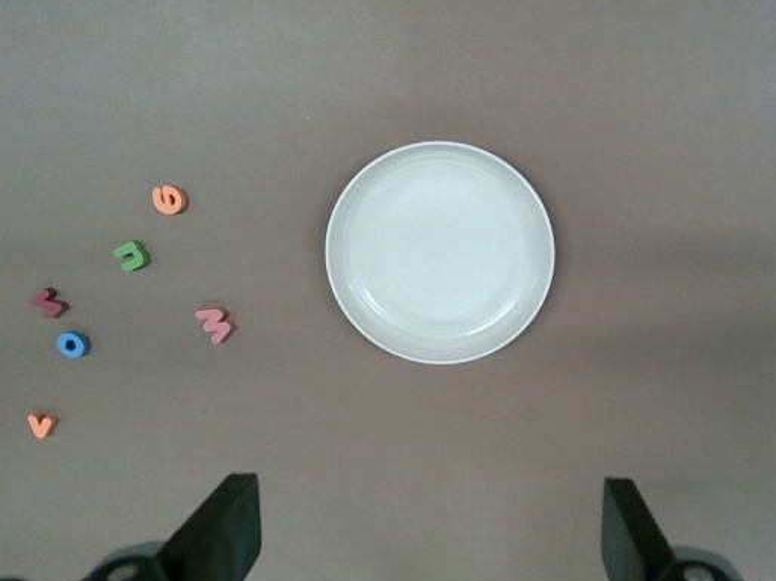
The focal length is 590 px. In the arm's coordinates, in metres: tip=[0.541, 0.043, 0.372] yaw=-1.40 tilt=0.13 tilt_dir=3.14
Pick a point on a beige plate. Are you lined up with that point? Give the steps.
Beige plate: at (438, 254)
Going straight down, the gripper lands at: (467, 246)
Gap right in the image ≈ -0.027 m
Gap up in the image ≈ -0.008 m
Image right, in the arm's axes = (cos(yaw), sin(yaw)) = (cos(-1.40), sin(-1.40)) = (0.170, -0.985)
Image up, in the arm's axes = (-sin(yaw), cos(yaw)) = (0.985, 0.170)
Move = gap right × image right + gap up × image up = -0.027 × (0.170, -0.985) + (-0.008) × (0.985, 0.170) = (-0.012, 0.025) m
Target = tip + move = (0.541, 0.043) + (-0.012, 0.025) = (0.529, 0.068) m
Distance to move = √((-0.012)² + 0.025²) = 0.028 m
Lined up (within 0.02 m)? 0.028 ≥ 0.02, so no
